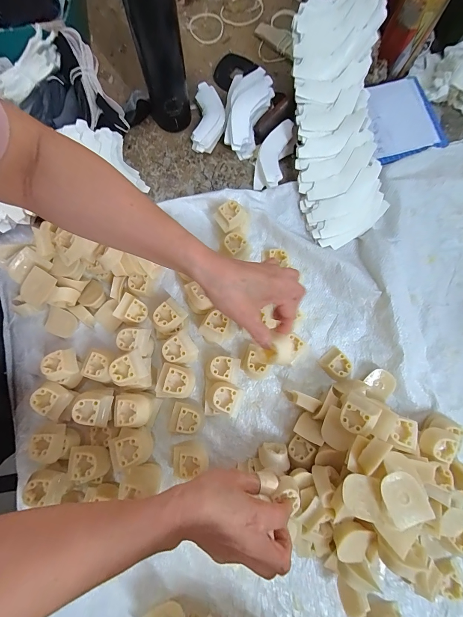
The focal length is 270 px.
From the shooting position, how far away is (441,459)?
34.6cm

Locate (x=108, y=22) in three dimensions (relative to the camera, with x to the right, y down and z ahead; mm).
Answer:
(-242, -563, 538)

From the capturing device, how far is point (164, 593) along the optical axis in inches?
13.50

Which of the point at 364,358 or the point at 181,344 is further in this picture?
the point at 364,358

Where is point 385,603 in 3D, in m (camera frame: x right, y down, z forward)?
(0.198, 0.380, 0.352)

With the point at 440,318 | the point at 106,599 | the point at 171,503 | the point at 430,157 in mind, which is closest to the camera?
the point at 171,503

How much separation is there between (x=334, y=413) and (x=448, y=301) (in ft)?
0.899

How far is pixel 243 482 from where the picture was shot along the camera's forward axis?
0.929 feet

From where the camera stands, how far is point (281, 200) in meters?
0.454

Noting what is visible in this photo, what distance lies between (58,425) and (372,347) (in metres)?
0.451

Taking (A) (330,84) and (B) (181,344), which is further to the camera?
(A) (330,84)

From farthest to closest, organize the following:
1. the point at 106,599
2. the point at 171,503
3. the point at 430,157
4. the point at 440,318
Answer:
the point at 430,157 > the point at 440,318 > the point at 106,599 > the point at 171,503

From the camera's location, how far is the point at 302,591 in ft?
1.158

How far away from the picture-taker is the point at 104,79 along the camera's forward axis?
1.661ft

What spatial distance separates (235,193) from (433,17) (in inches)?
16.09

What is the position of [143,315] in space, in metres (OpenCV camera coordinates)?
(-0.130, 0.011, 0.403)

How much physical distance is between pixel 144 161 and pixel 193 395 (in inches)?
15.82

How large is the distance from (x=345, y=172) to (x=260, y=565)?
511 mm

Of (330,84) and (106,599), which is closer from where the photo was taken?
(106,599)

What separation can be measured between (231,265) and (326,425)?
0.792 feet

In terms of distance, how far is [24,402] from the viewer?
0.391 metres

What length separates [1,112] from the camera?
0.207m

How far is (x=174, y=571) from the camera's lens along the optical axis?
35.1 centimetres
